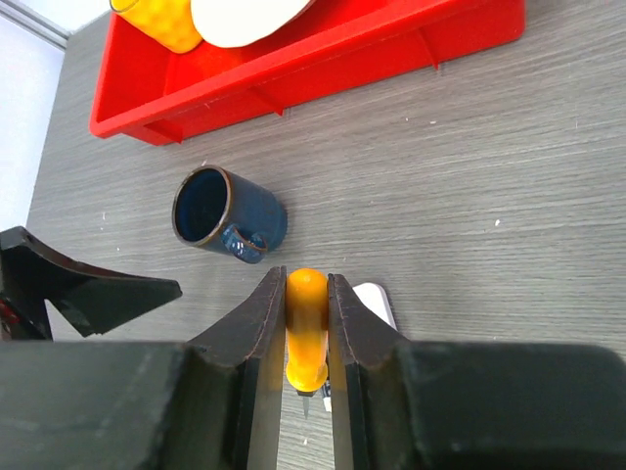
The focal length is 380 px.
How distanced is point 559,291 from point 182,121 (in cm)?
36.3

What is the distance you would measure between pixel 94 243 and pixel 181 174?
179 millimetres

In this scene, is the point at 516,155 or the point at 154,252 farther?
the point at 154,252

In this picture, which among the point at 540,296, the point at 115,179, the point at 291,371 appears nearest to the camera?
the point at 291,371

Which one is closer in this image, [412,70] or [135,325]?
[412,70]

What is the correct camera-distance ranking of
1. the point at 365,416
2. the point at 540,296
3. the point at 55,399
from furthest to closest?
the point at 540,296 > the point at 365,416 > the point at 55,399

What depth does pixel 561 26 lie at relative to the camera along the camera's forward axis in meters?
0.252

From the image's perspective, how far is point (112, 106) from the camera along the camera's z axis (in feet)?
1.397

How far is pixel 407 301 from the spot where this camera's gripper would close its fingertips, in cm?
14.1

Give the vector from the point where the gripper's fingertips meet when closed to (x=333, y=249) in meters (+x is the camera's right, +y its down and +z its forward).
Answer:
(0.018, -0.006, 0.161)

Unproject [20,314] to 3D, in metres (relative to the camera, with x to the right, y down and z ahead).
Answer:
(-0.156, 0.043, 0.201)

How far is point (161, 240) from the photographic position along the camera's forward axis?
43.2cm

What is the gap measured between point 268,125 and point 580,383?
0.373 m

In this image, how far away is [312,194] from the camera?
33.3 cm

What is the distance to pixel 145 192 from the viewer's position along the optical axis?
46.9cm

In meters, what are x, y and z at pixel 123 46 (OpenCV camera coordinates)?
(-0.222, -0.219, 0.441)

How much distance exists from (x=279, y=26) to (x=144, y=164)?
255 millimetres

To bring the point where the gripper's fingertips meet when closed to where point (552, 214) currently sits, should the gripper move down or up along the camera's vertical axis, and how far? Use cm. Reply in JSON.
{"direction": "up", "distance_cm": 3.0}

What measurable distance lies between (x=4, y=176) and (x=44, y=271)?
584 mm

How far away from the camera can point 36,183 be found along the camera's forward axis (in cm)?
65.1

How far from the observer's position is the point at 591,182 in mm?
225

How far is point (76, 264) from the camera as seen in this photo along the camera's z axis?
25.8cm

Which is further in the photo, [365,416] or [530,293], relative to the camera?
[530,293]

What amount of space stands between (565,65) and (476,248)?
132 mm

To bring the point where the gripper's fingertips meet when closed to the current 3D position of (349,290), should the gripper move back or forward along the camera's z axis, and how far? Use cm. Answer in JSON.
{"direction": "back", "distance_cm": 2.7}

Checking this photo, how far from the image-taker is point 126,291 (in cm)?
28.0

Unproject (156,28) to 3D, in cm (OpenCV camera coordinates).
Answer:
(-17.9, -23.2, 42.8)
